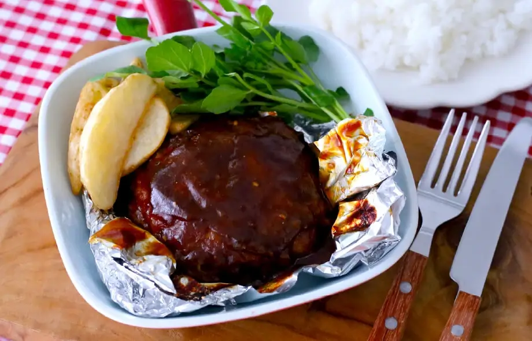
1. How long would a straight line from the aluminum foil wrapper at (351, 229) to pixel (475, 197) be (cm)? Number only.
10.5
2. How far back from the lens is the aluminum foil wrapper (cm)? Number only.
41.7
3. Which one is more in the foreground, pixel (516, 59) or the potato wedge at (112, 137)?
potato wedge at (112, 137)
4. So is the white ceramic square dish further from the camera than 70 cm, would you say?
No.
